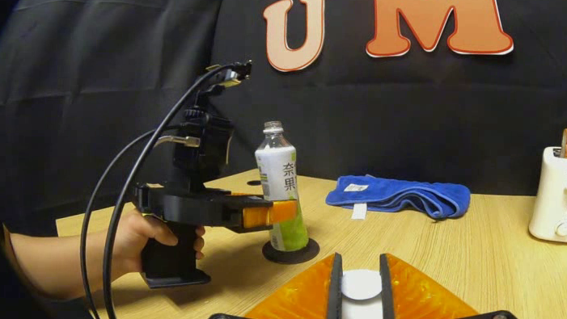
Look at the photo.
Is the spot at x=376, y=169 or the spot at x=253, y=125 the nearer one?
spot at x=376, y=169

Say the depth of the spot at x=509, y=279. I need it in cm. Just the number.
19.3

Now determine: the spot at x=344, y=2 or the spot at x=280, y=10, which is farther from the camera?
spot at x=280, y=10

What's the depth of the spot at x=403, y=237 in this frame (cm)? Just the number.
38.6

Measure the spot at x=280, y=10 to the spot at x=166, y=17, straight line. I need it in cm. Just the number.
55.6

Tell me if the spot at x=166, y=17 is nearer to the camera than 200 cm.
yes

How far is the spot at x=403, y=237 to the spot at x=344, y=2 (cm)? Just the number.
66.2

